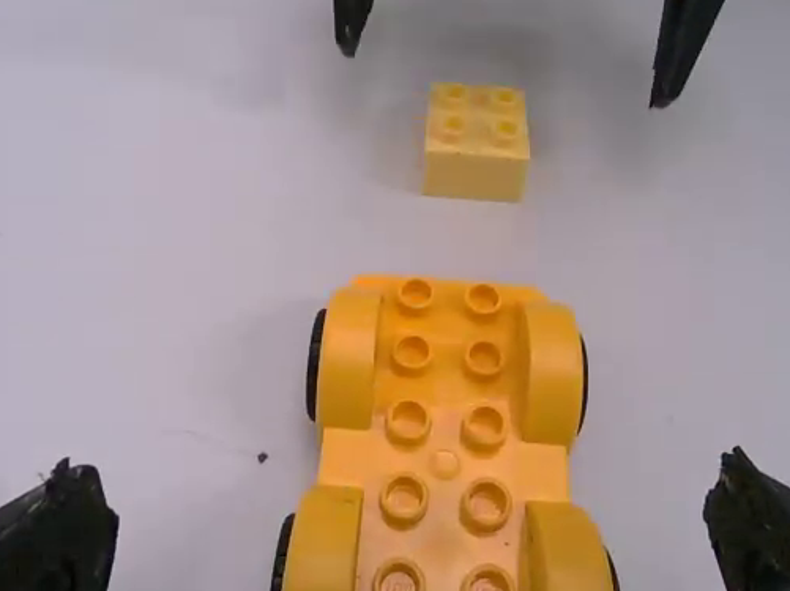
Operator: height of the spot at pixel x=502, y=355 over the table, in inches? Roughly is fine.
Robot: 1 inch
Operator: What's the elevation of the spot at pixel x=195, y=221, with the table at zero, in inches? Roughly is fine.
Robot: 0 inches
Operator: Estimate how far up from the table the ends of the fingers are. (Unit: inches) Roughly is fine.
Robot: 2 inches
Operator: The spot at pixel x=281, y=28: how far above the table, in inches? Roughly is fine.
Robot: 0 inches
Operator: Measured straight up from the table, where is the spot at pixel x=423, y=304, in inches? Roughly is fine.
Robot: 1 inch
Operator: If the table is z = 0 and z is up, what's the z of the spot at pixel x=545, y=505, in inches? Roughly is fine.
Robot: 1 inch
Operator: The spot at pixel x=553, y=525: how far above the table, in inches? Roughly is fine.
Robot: 1 inch
